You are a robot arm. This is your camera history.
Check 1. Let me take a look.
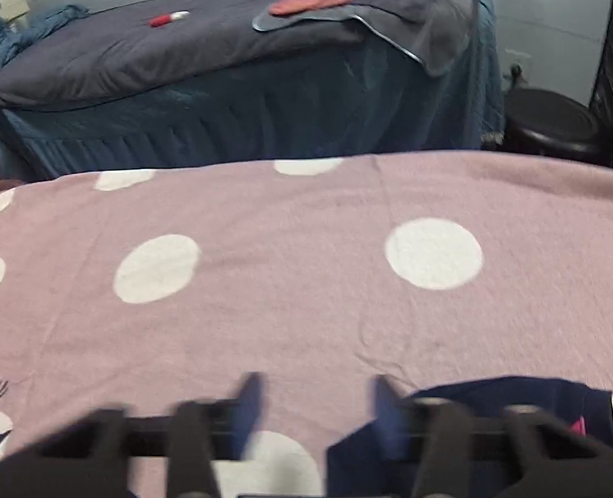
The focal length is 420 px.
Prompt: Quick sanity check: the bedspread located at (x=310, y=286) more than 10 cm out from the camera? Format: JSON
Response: {"result": true}

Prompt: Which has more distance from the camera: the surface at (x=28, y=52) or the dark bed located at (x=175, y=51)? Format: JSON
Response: {"result": "surface at (x=28, y=52)"}

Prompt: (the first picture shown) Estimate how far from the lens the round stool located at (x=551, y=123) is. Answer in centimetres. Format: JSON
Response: {"result_cm": 78.2}

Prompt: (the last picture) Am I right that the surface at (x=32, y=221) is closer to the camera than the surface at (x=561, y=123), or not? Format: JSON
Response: {"result": true}

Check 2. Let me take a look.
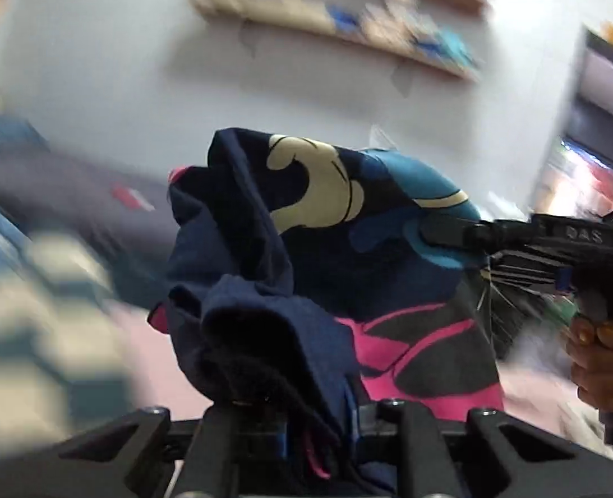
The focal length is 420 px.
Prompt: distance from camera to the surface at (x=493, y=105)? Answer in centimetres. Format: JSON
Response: {"result_cm": 153.9}

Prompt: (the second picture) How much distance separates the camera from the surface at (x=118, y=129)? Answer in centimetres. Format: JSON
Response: {"result_cm": 175.4}

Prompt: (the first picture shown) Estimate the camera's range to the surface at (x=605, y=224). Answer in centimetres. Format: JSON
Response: {"result_cm": 25.9}

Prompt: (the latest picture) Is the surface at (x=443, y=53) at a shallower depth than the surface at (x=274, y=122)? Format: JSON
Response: {"result": true}

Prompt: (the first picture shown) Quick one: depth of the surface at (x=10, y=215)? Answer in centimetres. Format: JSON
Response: {"result_cm": 36.3}

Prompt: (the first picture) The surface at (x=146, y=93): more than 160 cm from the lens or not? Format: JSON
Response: {"result": false}

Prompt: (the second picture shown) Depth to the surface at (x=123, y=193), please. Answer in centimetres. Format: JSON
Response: {"result_cm": 142.2}

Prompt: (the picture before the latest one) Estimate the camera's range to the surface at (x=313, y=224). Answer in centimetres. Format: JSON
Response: {"result_cm": 30.3}

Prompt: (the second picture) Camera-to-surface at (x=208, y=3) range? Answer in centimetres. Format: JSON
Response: {"result_cm": 148.7}

